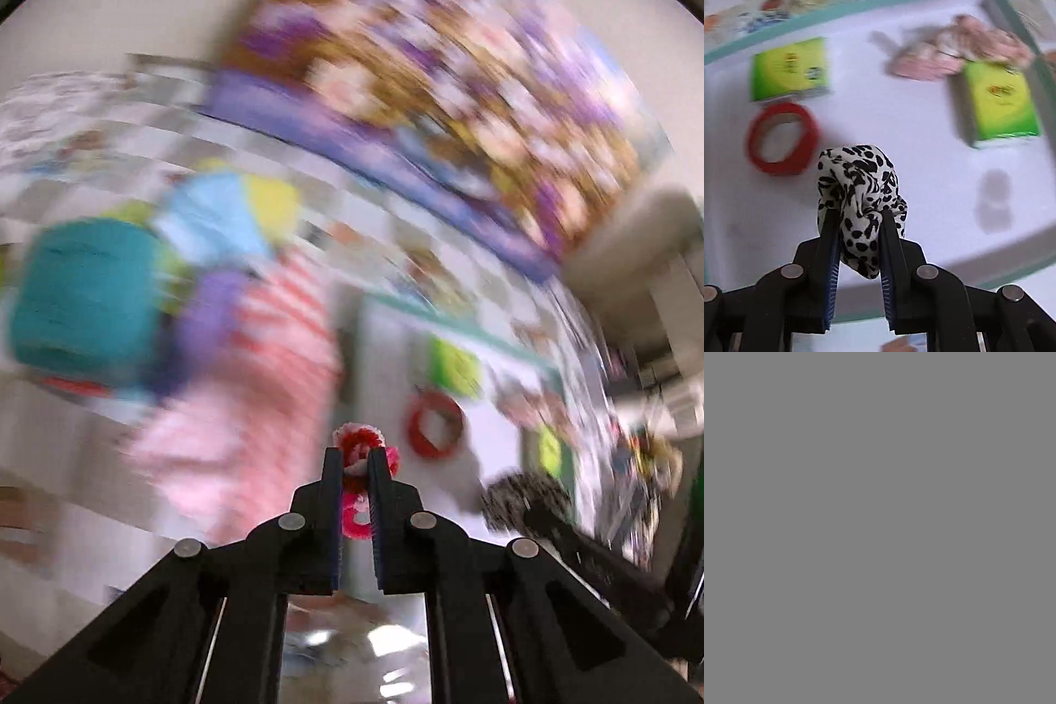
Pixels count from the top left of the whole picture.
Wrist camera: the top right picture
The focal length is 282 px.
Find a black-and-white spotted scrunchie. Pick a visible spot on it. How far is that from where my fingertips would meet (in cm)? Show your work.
Where the fingertips would meet: at (857, 221), depth ~ 12.9 cm
Black-and-white spotted scrunchie: at (856, 183), depth ~ 11.4 cm
Ahead = object depth - fingertip depth = 11.4 - 12.9 = -1.5 cm
Right of the fingertips ~ 0.0 cm
Down from the fingertips ~ -2.0 cm
Straight-line distance = sqrt(ahead**2 + right**2 + down**2) = sqrt((-1.5)**2 + 0.0**2 + (-2.0)**2) = 2.5 cm
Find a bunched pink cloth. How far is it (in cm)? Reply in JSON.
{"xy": [960, 48], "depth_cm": 17.4}
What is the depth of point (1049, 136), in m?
0.180
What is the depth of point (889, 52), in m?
0.226
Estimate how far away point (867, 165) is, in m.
0.124
